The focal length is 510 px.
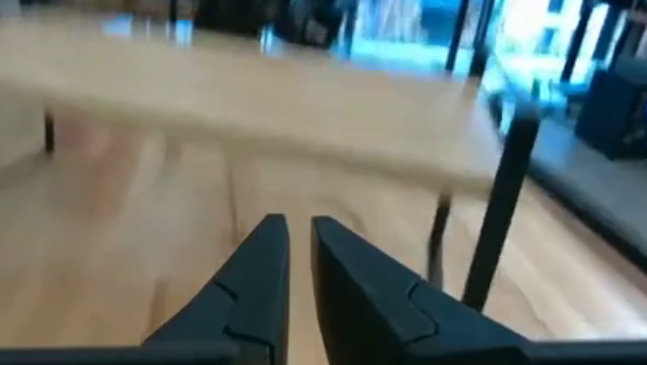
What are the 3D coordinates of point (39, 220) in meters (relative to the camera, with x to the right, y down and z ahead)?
(-0.235, 0.032, 0.398)

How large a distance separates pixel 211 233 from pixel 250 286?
360 mm

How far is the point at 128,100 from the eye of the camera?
0.827ft

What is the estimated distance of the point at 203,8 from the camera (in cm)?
52.4

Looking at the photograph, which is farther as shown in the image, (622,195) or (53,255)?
(622,195)

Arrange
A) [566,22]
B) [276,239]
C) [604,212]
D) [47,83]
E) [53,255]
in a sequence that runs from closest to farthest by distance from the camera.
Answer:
1. [276,239]
2. [47,83]
3. [53,255]
4. [604,212]
5. [566,22]

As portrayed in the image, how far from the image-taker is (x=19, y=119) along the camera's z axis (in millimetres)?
577

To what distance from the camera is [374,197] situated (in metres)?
0.528

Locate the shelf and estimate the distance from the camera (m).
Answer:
[233,105], 0.268 m

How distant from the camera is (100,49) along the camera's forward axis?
1.121 feet

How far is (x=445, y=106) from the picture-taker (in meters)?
0.313

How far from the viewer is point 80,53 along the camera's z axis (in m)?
0.323

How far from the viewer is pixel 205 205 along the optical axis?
464mm

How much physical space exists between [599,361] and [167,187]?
18.62 inches

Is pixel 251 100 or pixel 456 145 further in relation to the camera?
pixel 251 100

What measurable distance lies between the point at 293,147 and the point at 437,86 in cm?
15.9

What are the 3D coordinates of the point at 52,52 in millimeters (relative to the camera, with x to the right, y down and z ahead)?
(-182, -87, 318)

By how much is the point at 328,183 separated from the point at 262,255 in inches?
18.12
